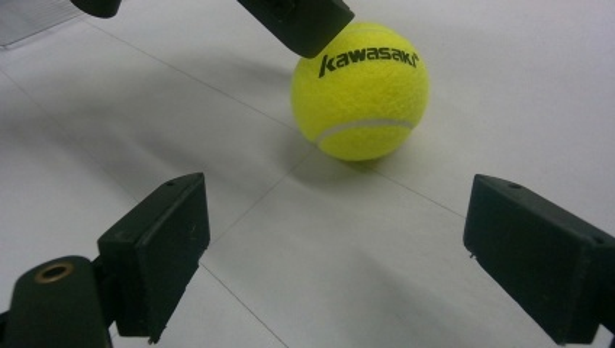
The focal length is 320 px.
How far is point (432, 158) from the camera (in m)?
0.17
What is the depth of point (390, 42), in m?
0.13
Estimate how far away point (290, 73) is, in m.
0.24
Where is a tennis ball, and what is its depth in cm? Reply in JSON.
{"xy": [360, 93], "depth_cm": 12.7}
